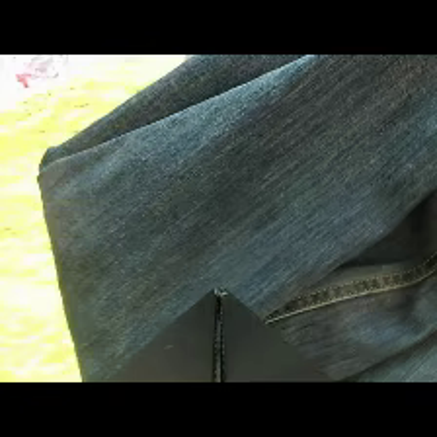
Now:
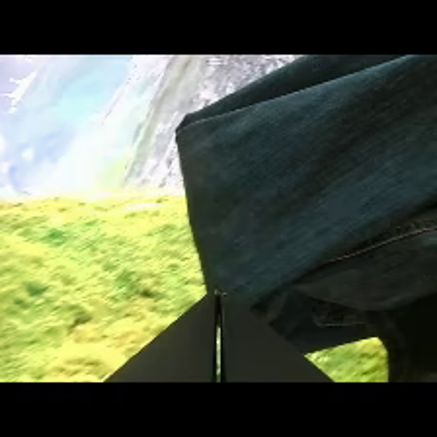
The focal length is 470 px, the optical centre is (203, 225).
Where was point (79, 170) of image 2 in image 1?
out of view
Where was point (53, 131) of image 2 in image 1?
out of view
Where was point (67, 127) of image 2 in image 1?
out of view
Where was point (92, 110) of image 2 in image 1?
out of view
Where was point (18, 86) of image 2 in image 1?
out of view
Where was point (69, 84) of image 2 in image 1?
out of view
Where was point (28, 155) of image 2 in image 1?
out of view
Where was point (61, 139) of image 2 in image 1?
out of view
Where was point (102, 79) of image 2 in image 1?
out of view
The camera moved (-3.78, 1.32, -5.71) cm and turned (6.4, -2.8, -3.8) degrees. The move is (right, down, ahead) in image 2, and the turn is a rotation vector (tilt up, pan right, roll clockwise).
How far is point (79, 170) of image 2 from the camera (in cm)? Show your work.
Same point in image 1: out of view, so can't triangulate
Depth ≈ 47.5 cm
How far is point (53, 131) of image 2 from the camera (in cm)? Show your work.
Same point in image 1: out of view, so can't triangulate
Depth ≈ 48.6 cm
